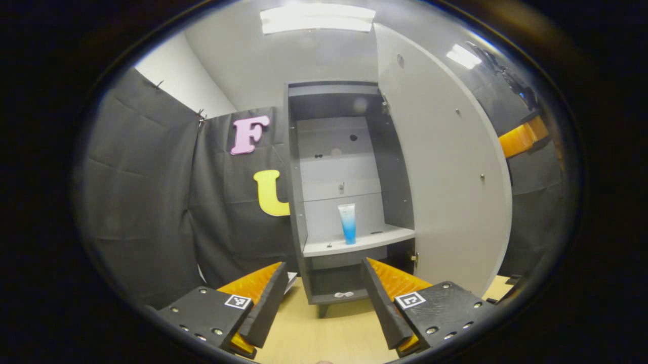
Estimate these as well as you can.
**distance camera the spot at pixel (244,190)
Round it.**
96 centimeters

**Depth reading at the spot at pixel (310,166)? Round it.**
78 centimeters

**Checking: how far is the spot at pixel (245,179) from the tall grey cabinet at (349,192)? Round it.**
68 centimeters

**At what distance from the camera does the tall grey cabinet at (349,192) appear? Round it.**
76 centimeters

**What distance is the spot at pixel (245,179) from the camera at? Round it.**
98 centimeters

**Measure the spot at pixel (333,284) to the spot at pixel (224,157), straight line. Round it.**
111 centimeters

